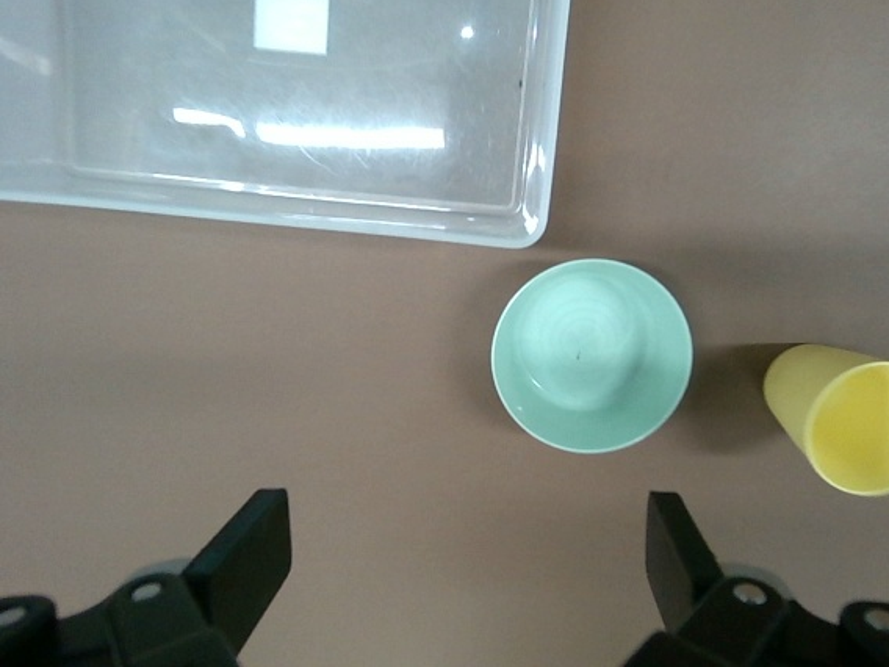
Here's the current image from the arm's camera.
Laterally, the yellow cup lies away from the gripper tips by 23.3 cm to the right.
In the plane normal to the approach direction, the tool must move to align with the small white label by 12.3 cm to the left and 21.6 cm up.
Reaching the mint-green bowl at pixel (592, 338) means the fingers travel 6.8 cm to the right, 1.4 cm up and 24.3 cm forward.
